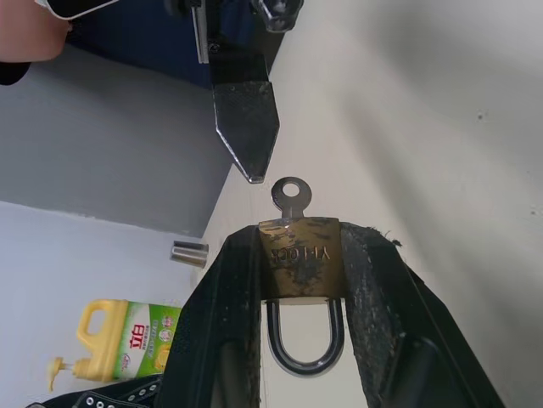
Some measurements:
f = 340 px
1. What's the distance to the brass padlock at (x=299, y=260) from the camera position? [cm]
around 8.7 centimetres
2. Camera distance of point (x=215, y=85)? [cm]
around 13.7 centimetres
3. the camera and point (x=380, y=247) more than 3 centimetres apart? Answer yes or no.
yes
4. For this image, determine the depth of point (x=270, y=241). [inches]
around 3.5 inches
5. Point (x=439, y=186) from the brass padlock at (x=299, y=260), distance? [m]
around 0.122 metres
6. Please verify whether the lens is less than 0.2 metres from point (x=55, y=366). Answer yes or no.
no
